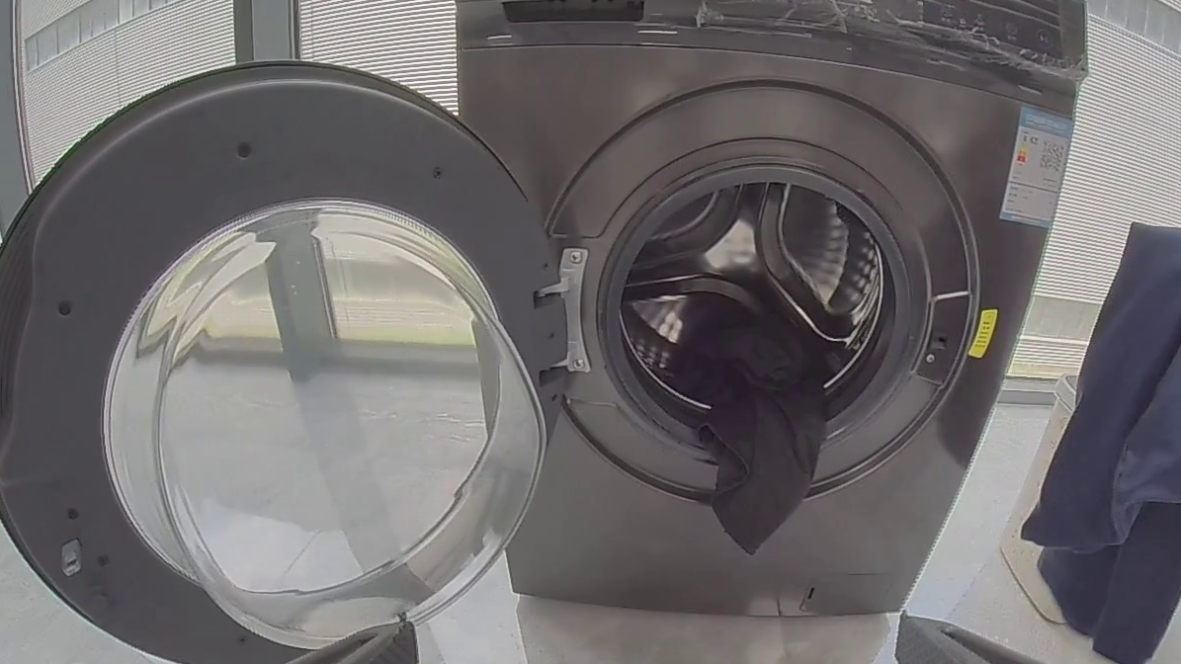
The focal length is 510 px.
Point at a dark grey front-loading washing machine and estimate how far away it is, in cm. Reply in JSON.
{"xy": [801, 124], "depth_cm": 40.9}
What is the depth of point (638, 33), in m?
0.374
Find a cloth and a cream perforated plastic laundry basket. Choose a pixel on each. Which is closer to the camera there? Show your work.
Cloth: pixel (755, 367), depth: about 65.1 cm
Cream perforated plastic laundry basket: pixel (1018, 567), depth: about 74.4 cm
Depths: 65.1 < 74.4
Closer to the camera: cloth
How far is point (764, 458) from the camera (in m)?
0.535
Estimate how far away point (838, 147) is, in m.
0.416
